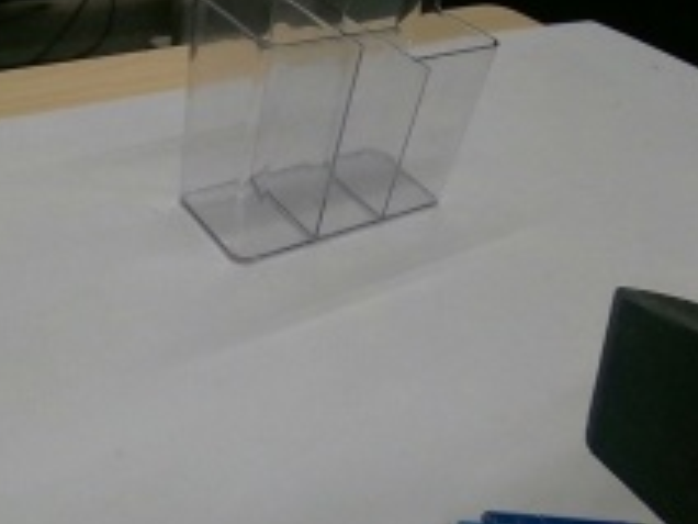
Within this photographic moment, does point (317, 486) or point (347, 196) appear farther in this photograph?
point (347, 196)

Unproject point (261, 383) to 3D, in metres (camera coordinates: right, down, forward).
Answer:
(-0.033, 0.046, 0.267)

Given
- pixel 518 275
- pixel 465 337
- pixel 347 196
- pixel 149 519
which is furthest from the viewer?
pixel 518 275

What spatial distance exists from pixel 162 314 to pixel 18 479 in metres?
0.092

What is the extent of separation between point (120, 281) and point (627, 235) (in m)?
0.264

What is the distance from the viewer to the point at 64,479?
21.6cm

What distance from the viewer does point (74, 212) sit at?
1.057ft

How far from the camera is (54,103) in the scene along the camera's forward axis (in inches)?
17.08

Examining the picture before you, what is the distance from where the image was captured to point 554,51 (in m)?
0.596

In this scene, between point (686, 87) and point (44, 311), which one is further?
point (686, 87)

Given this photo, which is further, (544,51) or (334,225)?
(544,51)

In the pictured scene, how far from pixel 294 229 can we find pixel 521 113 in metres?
0.232

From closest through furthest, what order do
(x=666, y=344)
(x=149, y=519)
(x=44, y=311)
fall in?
(x=666, y=344) < (x=149, y=519) < (x=44, y=311)

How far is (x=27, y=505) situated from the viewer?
8.09 inches

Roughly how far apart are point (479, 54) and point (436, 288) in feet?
0.340

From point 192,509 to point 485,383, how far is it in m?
0.131

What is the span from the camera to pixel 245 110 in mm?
278

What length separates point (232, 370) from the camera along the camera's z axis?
26.9 centimetres

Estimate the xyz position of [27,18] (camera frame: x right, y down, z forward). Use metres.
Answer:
(-0.893, -0.683, 1.913)

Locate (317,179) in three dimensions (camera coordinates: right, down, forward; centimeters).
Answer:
(-1.5, -3.5, 31.5)

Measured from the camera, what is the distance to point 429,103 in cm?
33.1

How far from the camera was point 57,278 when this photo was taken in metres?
0.286

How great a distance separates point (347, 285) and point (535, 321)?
0.275 feet
